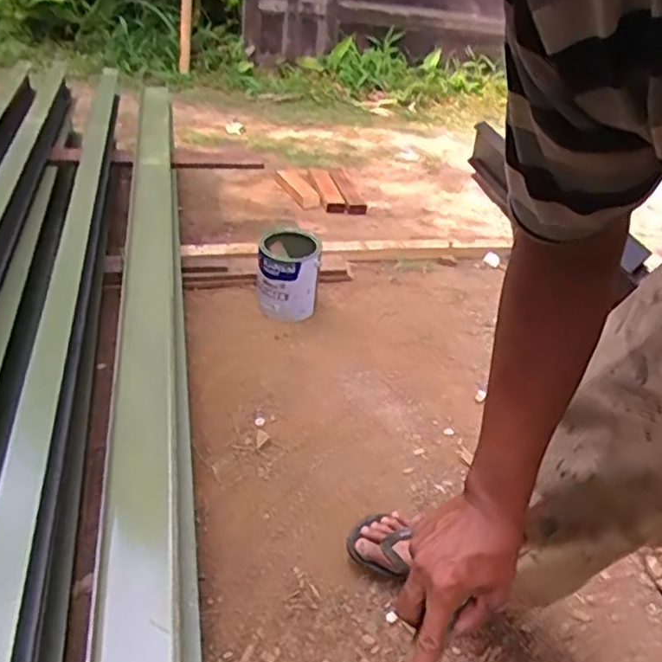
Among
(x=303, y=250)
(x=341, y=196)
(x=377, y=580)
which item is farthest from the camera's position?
(x=341, y=196)

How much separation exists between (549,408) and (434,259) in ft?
5.382

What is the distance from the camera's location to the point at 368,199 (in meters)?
2.593

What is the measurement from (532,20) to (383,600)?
0.969 metres

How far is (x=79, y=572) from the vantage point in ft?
3.435

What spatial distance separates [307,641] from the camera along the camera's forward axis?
39.07 inches

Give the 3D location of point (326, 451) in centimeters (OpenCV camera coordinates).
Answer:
(-0.9, 25.4, 134.6)

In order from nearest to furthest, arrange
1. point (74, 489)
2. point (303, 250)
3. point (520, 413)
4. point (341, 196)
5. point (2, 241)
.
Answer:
point (520, 413), point (74, 489), point (2, 241), point (303, 250), point (341, 196)

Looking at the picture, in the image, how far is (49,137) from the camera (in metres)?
2.188

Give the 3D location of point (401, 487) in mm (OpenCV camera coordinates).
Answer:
(142, 313, 1275)

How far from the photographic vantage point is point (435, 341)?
171.7cm

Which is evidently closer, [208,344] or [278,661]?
[278,661]

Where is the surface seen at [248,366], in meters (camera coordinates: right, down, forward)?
(-0.200, 0.087, 1.559)

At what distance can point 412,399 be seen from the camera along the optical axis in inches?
59.39

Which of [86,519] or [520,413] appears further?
[86,519]

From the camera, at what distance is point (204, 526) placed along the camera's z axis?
1.139 metres

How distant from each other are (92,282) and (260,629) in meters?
0.990

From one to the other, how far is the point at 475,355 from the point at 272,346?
531 millimetres

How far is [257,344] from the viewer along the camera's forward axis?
1.627 meters

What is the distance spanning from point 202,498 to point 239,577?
0.171m

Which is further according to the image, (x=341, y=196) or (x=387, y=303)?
(x=341, y=196)

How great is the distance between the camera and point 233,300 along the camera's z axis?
1.815 metres

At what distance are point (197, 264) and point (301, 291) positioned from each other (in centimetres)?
38.2
